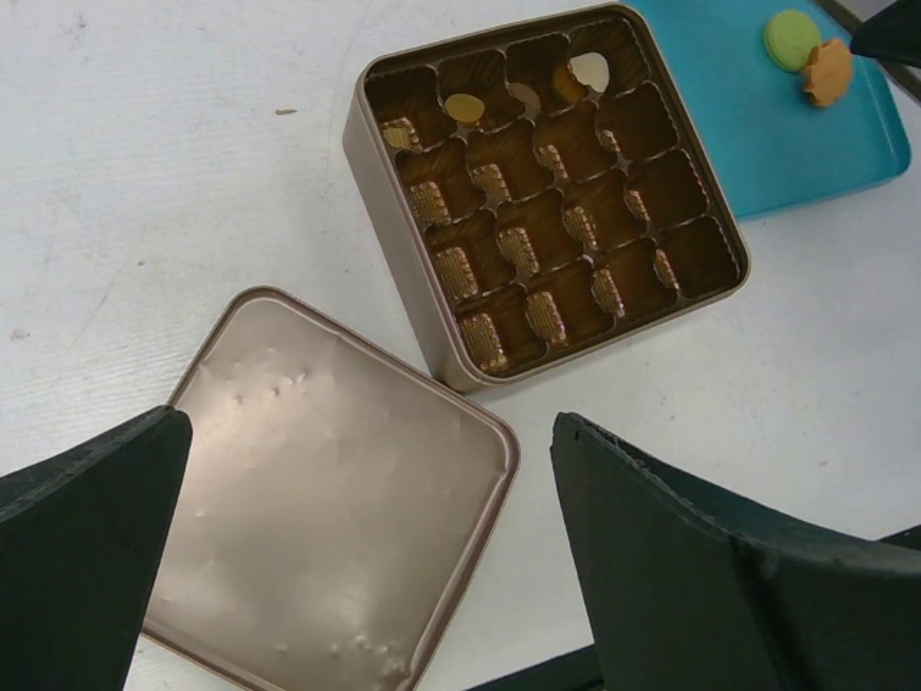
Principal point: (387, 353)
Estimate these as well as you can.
If the gripper's fingertips are the origin and the axes are the camera's (x right, y down, z forward), what are the tin lid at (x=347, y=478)'s coordinates in m?
[-0.017, 0.052, 0.192]
